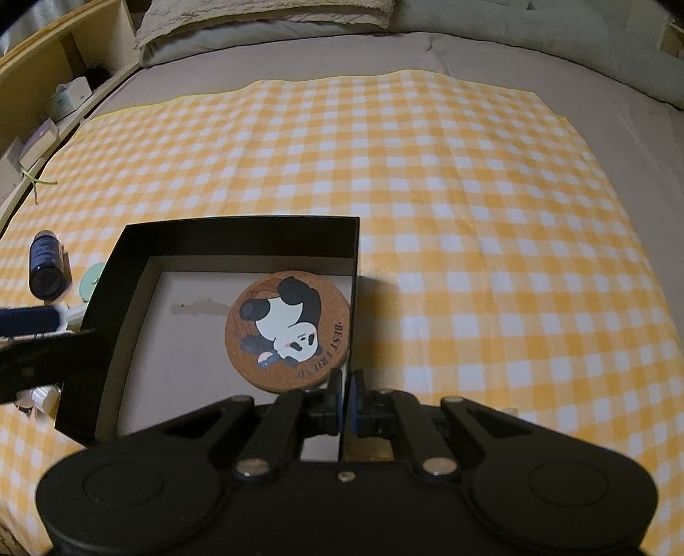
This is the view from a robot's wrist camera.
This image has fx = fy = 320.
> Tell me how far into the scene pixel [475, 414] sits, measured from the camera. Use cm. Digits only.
8.3
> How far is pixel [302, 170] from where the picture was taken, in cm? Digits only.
33.7
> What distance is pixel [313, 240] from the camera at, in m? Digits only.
0.229
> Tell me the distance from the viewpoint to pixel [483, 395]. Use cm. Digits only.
20.6
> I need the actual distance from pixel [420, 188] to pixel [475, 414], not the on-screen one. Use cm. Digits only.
27.0
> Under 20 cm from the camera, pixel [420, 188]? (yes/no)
no
